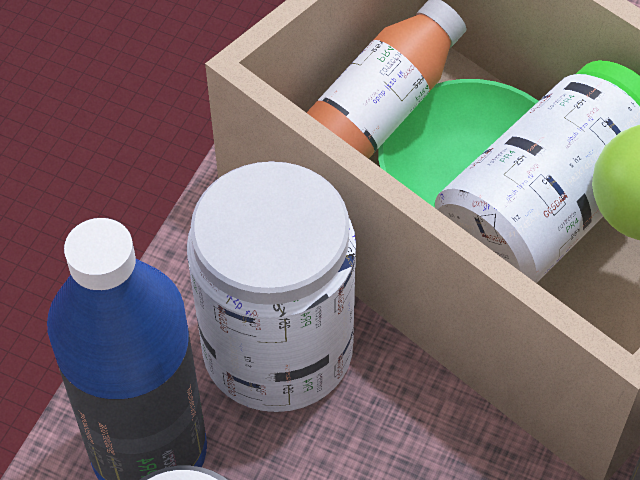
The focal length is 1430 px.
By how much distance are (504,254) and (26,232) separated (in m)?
1.179

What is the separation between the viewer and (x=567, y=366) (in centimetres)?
72.5

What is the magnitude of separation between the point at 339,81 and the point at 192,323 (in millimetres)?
170

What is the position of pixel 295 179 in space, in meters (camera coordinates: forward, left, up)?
(0.744, 0.013, 0.032)

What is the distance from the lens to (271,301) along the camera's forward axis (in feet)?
2.345

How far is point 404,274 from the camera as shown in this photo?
792 millimetres

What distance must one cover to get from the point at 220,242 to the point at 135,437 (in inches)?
4.21

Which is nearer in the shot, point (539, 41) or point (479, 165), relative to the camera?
point (479, 165)

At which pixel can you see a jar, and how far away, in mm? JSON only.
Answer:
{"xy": [545, 170], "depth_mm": 778}

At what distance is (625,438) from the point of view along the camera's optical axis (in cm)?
74.9

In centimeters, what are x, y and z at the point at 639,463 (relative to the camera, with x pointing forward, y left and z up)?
(72.3, -16.2, -11.3)

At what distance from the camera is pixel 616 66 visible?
0.821 meters

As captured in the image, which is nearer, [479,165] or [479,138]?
[479,165]

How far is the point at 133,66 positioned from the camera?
6.581 feet

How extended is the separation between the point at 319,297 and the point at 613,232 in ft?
0.786

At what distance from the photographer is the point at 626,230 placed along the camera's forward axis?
0.761 m

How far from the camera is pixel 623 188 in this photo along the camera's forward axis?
745 mm

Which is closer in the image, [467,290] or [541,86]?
[467,290]
